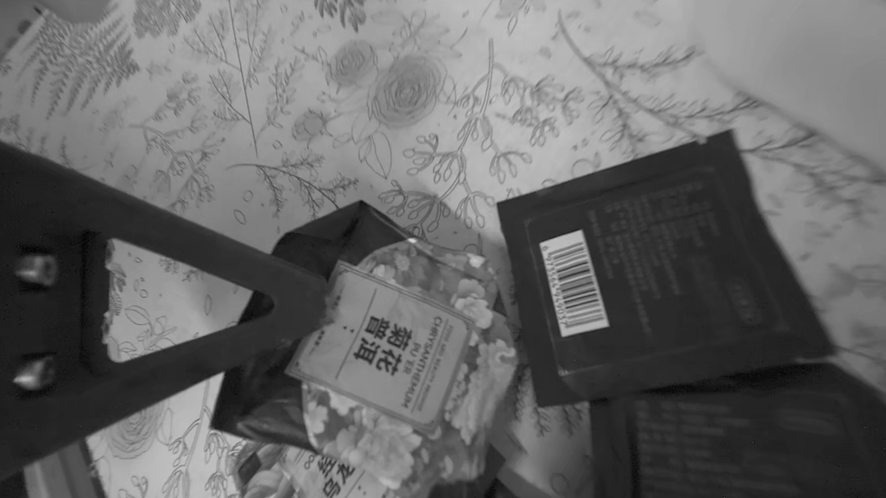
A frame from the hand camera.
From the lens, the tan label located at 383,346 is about 12.4 centimetres away.
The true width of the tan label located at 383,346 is 4.7 centimetres.
